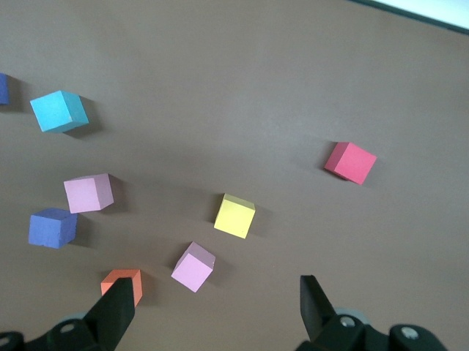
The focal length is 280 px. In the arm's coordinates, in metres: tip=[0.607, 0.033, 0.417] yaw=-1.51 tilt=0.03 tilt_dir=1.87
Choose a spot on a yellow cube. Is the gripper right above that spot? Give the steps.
Yellow cube: pixel (235, 216)
Going straight down, the gripper lands at: (235, 180)
Gap right in the image ≈ -0.001 m
Gap up in the image ≈ -0.059 m
Image right, in the arm's axes = (cos(yaw), sin(yaw)) = (cos(-1.51), sin(-1.51)) = (0.061, -0.998)
Image up, in the arm's axes = (-sin(yaw), cos(yaw)) = (0.998, 0.061)
Move = gap right × image right + gap up × image up = -0.001 × (0.061, -0.998) + (-0.059) × (0.998, 0.061) = (-0.059, -0.003) m
Target = tip + move = (0.607, 0.033) + (-0.059, -0.003) = (0.548, 0.030) m
Distance to move = √((-0.059)² + (-0.003)²) = 0.059 m
Lined up (within 0.02 m)? 0.059 ≥ 0.02, so no
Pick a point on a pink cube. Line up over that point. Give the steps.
Pink cube: pixel (350, 162)
Going straight down, the gripper lands at: (235, 180)
Gap right in the image ≈ 0.210 m
Gap up in the image ≈ 0.038 m
Image right, in the arm's axes = (cos(yaw), sin(yaw)) = (cos(-1.51), sin(-1.51)) = (0.061, -0.998)
Image up, in the arm's axes = (-sin(yaw), cos(yaw)) = (0.998, 0.061)
Move = gap right × image right + gap up × image up = 0.210 × (0.061, -0.998) + 0.038 × (0.998, 0.061) = (0.051, -0.207) m
Target = tip + move = (0.607, 0.033) + (0.051, -0.207) = (0.658, -0.174) m
Distance to move = √(0.051² + (-0.207)²) = 0.213 m
Lined up before the move (within 0.02 m)? 0.213 ≥ 0.02, so no
